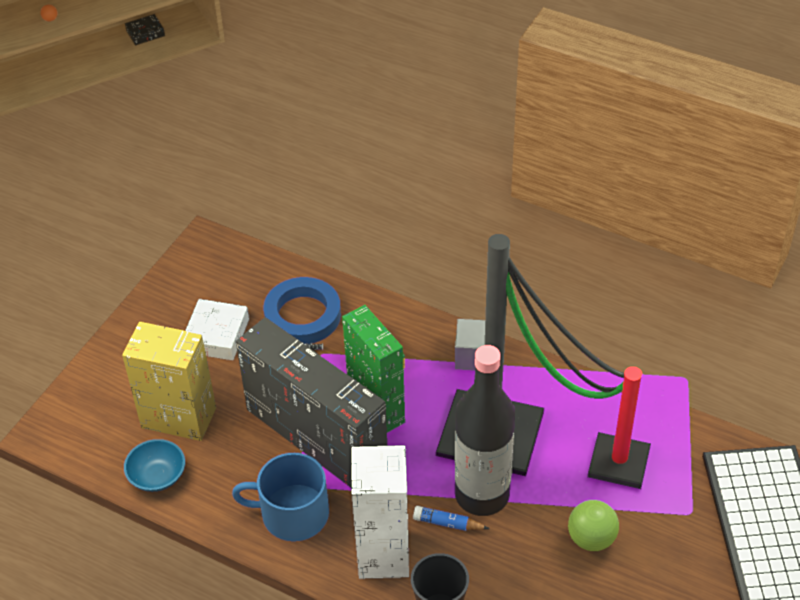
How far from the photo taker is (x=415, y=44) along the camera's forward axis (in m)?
3.99

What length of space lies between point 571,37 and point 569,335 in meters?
1.50

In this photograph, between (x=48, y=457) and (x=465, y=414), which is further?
(x=48, y=457)

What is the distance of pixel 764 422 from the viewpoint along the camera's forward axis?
313.0cm

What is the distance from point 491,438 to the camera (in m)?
1.84

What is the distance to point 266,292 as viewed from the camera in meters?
2.25

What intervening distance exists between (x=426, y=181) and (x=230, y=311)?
151.2cm

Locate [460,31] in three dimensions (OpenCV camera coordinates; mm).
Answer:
(167, -739, 4020)

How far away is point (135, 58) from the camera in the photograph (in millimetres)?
3953

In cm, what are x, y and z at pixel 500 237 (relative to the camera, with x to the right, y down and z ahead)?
(12.2, -7.6, 177.3)

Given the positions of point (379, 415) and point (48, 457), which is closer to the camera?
point (379, 415)

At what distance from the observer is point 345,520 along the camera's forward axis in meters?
1.98

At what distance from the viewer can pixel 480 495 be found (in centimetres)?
194.2

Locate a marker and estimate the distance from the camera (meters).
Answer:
(446, 519), 1.958 meters

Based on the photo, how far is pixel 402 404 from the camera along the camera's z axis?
6.720 ft

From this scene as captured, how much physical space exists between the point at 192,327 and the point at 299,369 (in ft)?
0.94

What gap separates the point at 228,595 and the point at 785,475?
1.28 m

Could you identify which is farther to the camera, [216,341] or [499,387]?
[216,341]
